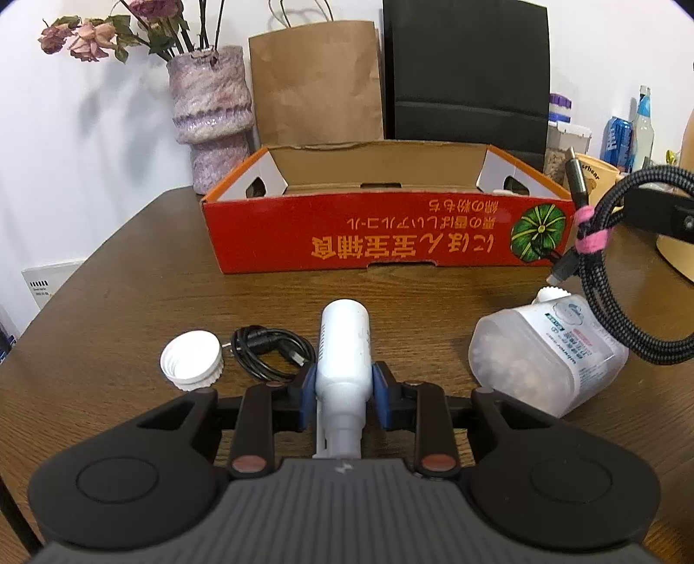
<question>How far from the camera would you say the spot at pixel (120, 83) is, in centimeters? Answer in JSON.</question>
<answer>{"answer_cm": 44.4}</answer>
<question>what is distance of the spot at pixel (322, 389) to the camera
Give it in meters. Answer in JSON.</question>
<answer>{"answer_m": 0.138}</answer>
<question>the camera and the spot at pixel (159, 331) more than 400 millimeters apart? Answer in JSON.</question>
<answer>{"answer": false}</answer>
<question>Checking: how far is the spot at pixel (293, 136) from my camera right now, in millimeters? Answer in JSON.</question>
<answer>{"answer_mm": 479}</answer>
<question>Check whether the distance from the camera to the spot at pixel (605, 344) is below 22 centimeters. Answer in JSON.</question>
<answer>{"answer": true}</answer>
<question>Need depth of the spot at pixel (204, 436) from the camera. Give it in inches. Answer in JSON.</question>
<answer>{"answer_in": 2.9}</answer>
